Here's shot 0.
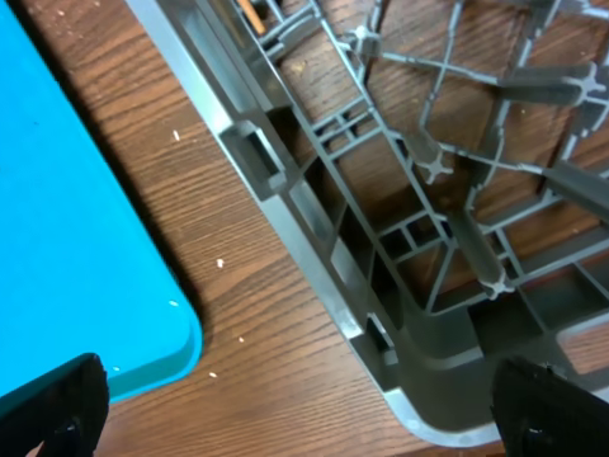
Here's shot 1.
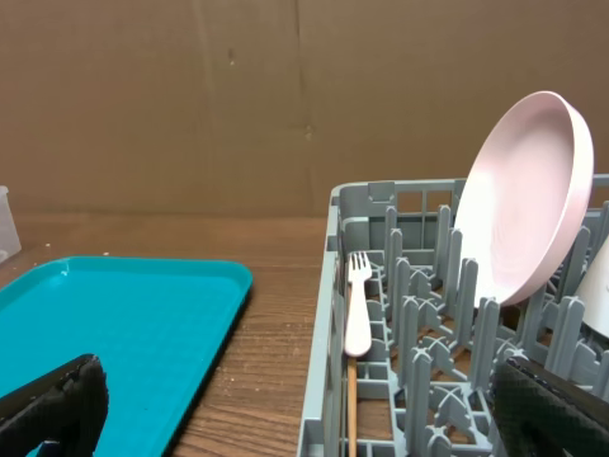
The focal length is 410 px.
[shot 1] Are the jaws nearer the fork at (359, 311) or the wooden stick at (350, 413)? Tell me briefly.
Looks like the wooden stick.

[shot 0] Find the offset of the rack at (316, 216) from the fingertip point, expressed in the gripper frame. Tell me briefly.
Move 0.01 metres right, 0.00 metres up and 0.09 metres forward.

